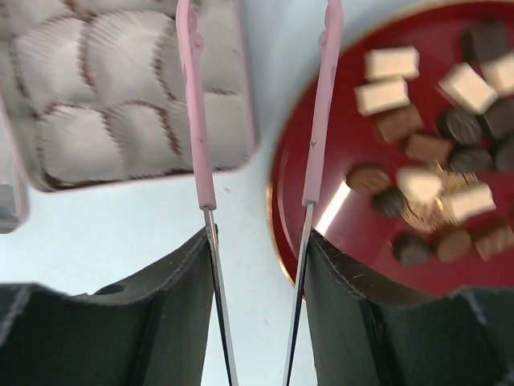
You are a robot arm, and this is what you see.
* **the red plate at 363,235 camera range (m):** 0.29
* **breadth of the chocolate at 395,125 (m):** 0.02
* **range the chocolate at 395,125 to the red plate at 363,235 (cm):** 10
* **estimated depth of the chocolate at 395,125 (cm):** 25
